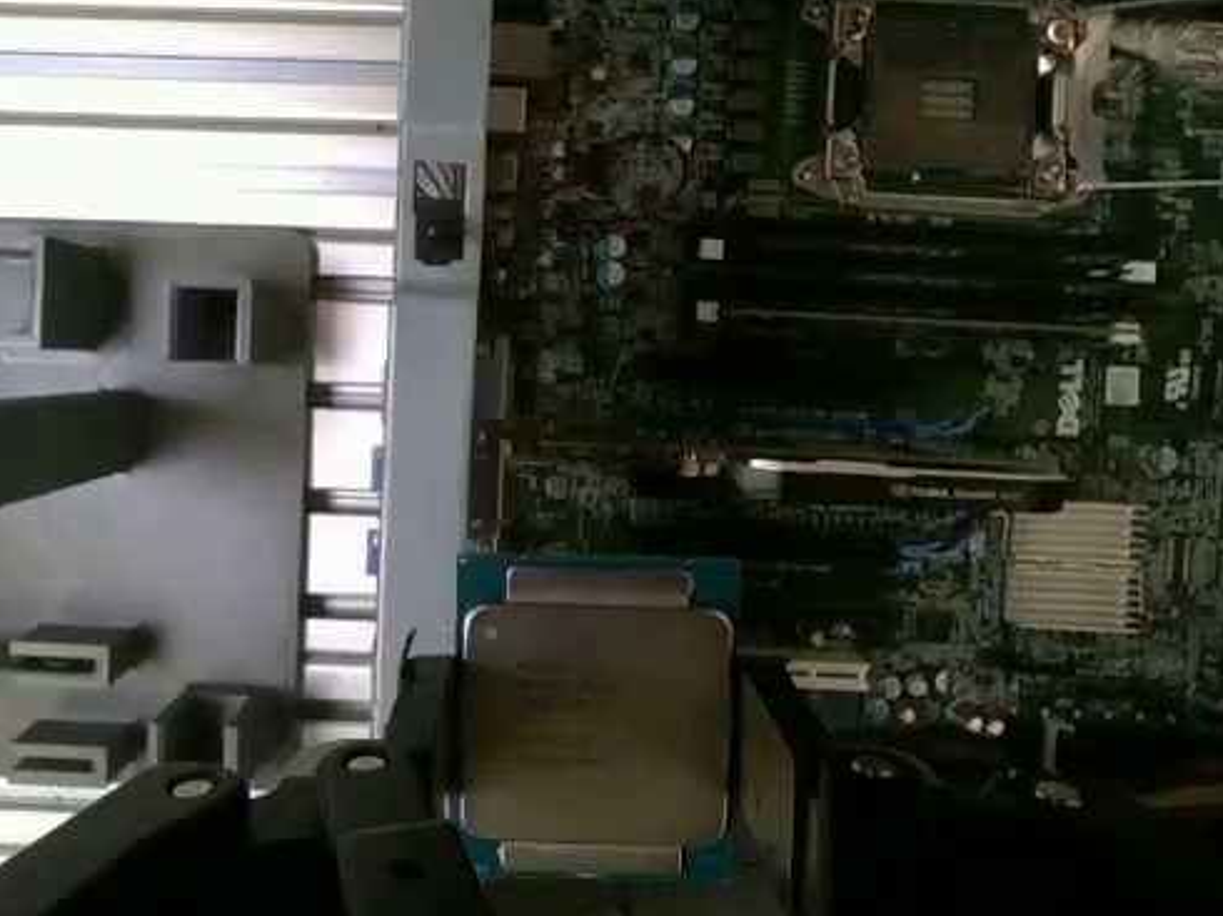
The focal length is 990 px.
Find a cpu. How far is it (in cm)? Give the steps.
Position in the image: (590, 710)
Endpoints: (592, 874), (599, 557)
Size in the image = sqrt((599 - 592)^2 + (874 - 557)^2) = 317 px
Real size: about 5.0 cm
Depth = focal length * real size / size in the image = 990 * 5.0 / 317 = 15.6 cm
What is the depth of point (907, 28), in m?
0.34
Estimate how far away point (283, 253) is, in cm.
36.0
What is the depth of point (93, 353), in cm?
36.0
